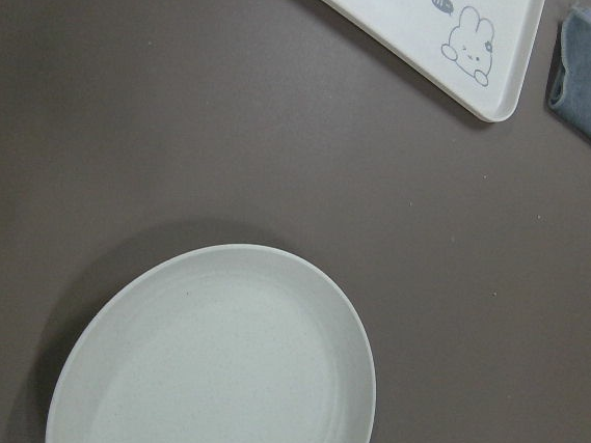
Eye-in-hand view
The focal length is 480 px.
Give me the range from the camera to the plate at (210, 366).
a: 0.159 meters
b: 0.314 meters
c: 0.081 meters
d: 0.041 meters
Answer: b
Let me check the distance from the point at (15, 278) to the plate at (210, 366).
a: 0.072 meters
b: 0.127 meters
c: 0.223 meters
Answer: b
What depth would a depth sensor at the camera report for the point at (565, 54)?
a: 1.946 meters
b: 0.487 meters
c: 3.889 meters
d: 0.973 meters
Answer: b
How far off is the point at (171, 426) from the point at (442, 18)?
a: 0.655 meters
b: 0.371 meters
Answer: b
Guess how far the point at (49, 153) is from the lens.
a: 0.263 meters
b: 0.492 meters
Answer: a
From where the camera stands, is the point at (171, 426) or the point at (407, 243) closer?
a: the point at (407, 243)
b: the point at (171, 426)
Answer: b
